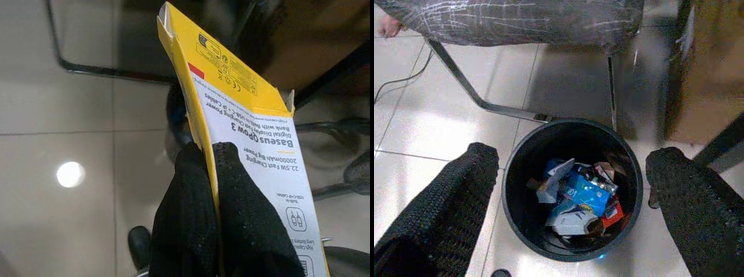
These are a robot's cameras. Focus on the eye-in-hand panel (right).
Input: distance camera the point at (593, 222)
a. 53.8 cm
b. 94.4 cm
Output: a. 53.8 cm
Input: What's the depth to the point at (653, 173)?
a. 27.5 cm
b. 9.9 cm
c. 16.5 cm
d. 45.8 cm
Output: b. 9.9 cm
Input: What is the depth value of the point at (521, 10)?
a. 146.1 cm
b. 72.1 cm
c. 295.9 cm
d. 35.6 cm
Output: d. 35.6 cm
